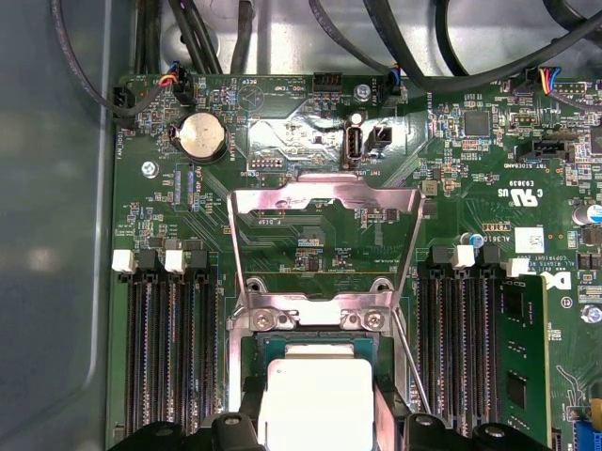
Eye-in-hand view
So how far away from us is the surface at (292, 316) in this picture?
0.156 meters
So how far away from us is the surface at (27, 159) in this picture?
0.116 meters
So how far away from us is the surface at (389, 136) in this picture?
0.160 meters
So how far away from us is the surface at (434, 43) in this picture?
0.183 meters
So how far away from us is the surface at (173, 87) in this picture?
0.154 meters
